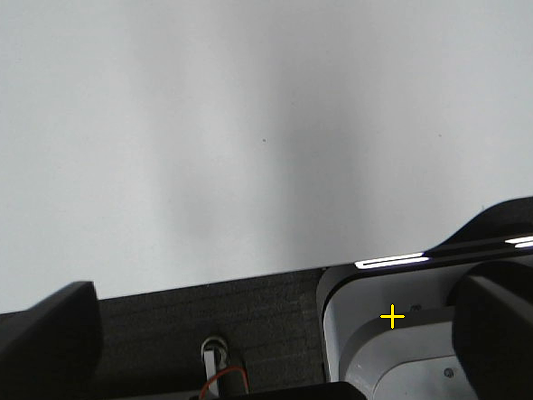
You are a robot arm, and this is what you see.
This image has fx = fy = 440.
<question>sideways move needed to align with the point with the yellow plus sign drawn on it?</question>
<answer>Right 11.3 centimeters</answer>
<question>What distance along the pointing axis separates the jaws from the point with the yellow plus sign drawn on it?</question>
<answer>26.7 centimeters</answer>
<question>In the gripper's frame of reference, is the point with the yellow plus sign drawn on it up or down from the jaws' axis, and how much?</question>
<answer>Down 19.4 centimeters</answer>
